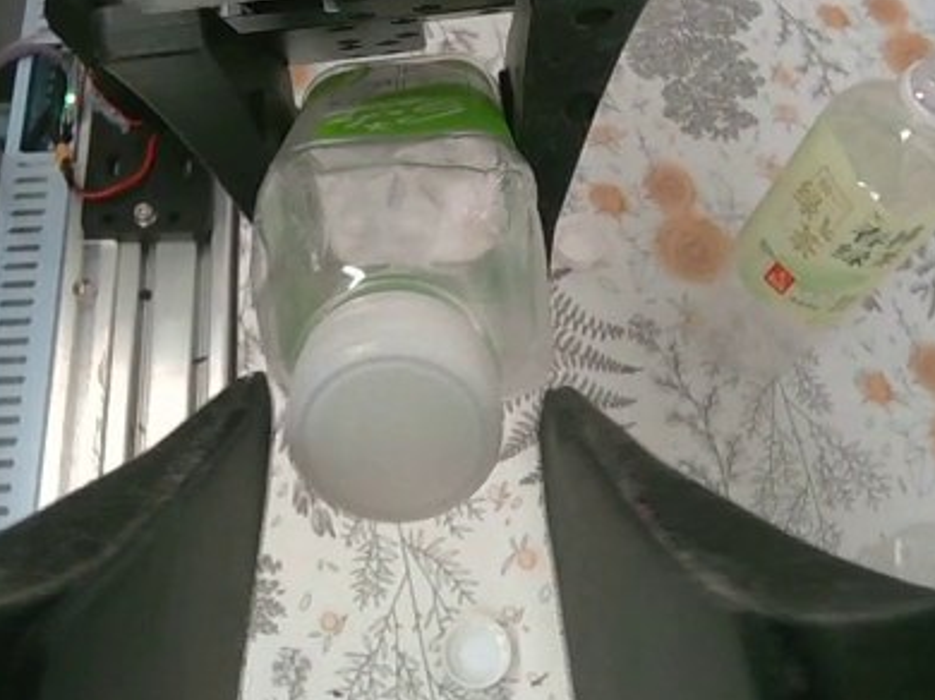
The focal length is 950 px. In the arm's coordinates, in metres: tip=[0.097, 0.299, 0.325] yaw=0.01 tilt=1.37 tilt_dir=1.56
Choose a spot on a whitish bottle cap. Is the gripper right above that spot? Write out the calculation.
Whitish bottle cap: at (391, 423)
Spot straight below the gripper: (403, 405)
Error right in the image ≈ -0.003 m
Error up in the image ≈ -0.007 m
Image right, in the arm's axes = (cos(yaw), sin(yaw)) = (cos(0.01), sin(0.01)) = (1.000, 0.010)
Image up, in the arm's axes = (-sin(yaw), cos(yaw)) = (-0.010, 1.000)
Move = error right * image right + error up * image up = -0.003 * (1.000, 0.010) + (-0.007) * (-0.010, 1.000) = (-0.003, -0.007) m
Target = tip + move = (0.097, 0.299) + (-0.003, -0.007) = (0.094, 0.292) m
Distance to move = sqrt((-0.003)^2 + (-0.007)^2) = 0.008 m
Lined up (within 0.02 m)? 0.008 < 0.02, so yes
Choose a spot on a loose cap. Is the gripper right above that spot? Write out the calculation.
Loose cap: at (475, 653)
Spot straight below the gripper: (403, 405)
Error right in the image ≈ 0.049 m
Error up in the image ≈ 0.004 m
Image right, in the arm's axes = (cos(yaw), sin(yaw)) = (cos(0.01), sin(0.01)) = (1.000, 0.010)
Image up, in the arm's axes = (-sin(yaw), cos(yaw)) = (-0.010, 1.000)
Move = error right * image right + error up * image up = 0.049 * (1.000, 0.010) + 0.004 * (-0.010, 1.000) = (0.049, 0.004) m
Target = tip + move = (0.097, 0.299) + (0.049, 0.004) = (0.146, 0.303) m
Distance to move = sqrt(0.049^2 + 0.004^2) = 0.049 m
Lined up (within 0.02 m)? 0.049 >= 0.02, so no
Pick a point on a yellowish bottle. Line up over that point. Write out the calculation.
Yellowish bottle: at (849, 209)
Spot straight below the gripper: (403, 405)
Error right in the image ≈ 0.178 m
Error up in the image ≈ 0.143 m
Image right, in the arm's axes = (cos(yaw), sin(yaw)) = (cos(0.01), sin(0.01)) = (1.000, 0.010)
Image up, in the arm's axes = (-sin(yaw), cos(yaw)) = (-0.010, 1.000)
Move = error right * image right + error up * image up = 0.178 * (1.000, 0.010) + 0.143 * (-0.010, 1.000) = (0.177, 0.145) m
Target = tip + move = (0.097, 0.299) + (0.177, 0.145) = (0.274, 0.444) m
Distance to move = sqrt(0.177^2 + 0.145^2) = 0.229 m
Lined up before the move (within 0.02 m)? 0.229 >= 0.02, so no
